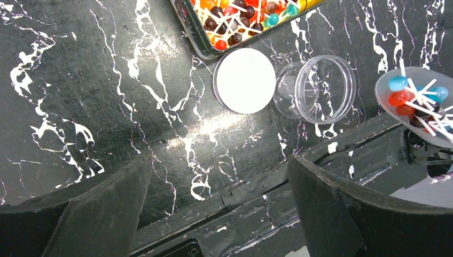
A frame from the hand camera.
* **open jar visible:** Yes.
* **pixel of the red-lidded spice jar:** Not visible.
